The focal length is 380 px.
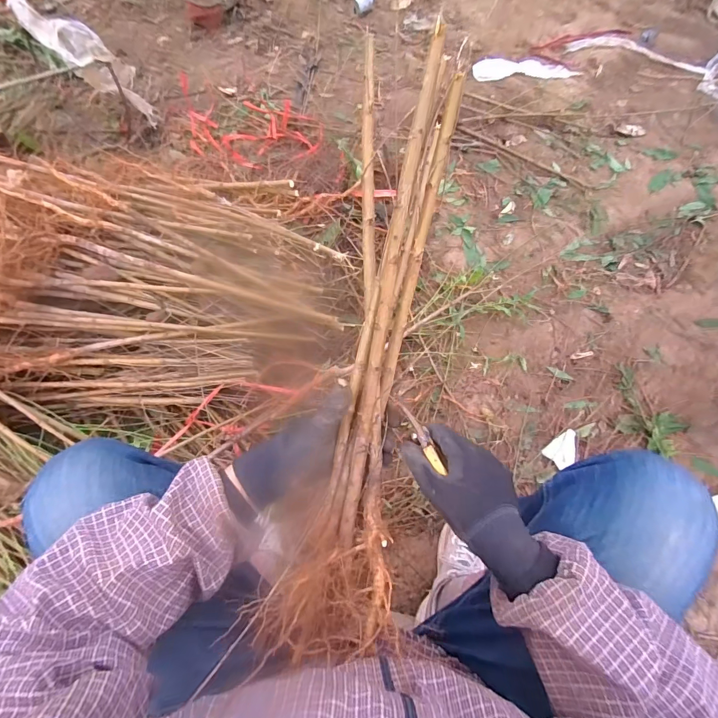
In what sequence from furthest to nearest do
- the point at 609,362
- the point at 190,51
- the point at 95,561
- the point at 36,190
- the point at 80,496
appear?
the point at 190,51 → the point at 609,362 → the point at 36,190 → the point at 80,496 → the point at 95,561

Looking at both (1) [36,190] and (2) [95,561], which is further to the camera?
(1) [36,190]

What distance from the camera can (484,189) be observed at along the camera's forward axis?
1.082 meters

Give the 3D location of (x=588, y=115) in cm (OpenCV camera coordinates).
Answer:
(69.5, -74.0, 115.2)

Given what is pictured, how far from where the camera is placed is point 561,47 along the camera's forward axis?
1.261m

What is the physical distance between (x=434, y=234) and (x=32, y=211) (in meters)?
0.878

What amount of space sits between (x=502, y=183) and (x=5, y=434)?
1266 mm

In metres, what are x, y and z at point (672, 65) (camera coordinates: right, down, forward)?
(1.014, -0.951, 1.232)

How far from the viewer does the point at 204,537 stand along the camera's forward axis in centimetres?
35.1

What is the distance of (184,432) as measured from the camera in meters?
0.758

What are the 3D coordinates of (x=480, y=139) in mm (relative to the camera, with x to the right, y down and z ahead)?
(360, -650, 1119)

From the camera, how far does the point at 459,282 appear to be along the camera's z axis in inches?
37.31

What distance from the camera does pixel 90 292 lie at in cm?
70.6

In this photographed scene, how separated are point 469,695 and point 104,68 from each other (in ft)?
4.386

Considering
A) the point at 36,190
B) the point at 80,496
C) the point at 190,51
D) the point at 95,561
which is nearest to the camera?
the point at 95,561

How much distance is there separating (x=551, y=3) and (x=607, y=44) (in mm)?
265

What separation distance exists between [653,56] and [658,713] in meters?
1.738

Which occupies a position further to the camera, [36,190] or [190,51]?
[190,51]

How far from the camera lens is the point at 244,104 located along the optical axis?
3.779 ft

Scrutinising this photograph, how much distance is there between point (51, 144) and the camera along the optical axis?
3.362ft

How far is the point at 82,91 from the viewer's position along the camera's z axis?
117.6cm

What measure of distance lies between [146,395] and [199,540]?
49.1cm

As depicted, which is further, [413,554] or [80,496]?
[413,554]
